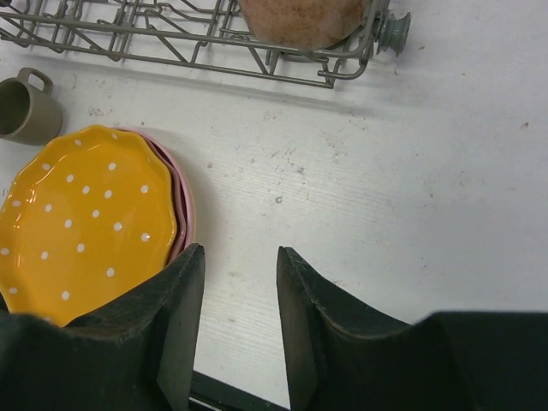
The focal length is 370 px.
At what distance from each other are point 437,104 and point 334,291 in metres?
0.282

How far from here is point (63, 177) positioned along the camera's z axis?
35.2 cm

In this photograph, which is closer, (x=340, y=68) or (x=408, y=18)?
(x=408, y=18)

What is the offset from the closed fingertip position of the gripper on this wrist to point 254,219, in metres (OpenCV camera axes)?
(-0.005, -0.005, 0.201)

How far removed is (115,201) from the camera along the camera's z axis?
0.333 meters

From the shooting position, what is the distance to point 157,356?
67 millimetres

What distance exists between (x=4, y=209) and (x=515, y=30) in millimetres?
488

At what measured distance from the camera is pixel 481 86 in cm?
32.1

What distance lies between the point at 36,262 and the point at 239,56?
28.3 cm

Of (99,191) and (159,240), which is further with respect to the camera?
(99,191)

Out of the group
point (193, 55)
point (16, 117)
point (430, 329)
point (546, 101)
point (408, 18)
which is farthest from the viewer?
point (16, 117)

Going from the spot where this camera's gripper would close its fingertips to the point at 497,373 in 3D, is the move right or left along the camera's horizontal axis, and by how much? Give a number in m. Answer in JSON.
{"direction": "right", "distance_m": 0.033}

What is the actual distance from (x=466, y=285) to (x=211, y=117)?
0.893 feet

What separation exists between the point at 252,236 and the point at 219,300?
0.223 ft

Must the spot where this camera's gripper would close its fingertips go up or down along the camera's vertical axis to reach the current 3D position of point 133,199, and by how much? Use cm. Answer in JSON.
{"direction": "up", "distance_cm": 2.4}

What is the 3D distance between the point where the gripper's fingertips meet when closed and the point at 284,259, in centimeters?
3.2

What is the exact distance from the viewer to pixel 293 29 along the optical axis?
12.40 inches

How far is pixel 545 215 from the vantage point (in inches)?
11.79

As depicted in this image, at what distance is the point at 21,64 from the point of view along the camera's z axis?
0.440m

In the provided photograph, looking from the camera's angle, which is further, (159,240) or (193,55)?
(193,55)

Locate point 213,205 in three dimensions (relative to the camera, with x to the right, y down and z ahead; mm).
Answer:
(-59, 0, 361)

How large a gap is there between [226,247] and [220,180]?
0.217 feet

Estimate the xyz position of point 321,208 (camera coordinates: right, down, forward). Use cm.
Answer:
(4.2, 0.3, 33.8)

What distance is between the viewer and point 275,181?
350 millimetres

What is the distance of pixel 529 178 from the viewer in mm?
305

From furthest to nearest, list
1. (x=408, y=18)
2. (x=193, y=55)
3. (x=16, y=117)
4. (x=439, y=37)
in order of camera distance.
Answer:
(x=16, y=117)
(x=193, y=55)
(x=439, y=37)
(x=408, y=18)

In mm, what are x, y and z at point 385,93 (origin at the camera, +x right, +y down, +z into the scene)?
(99, -99, 337)
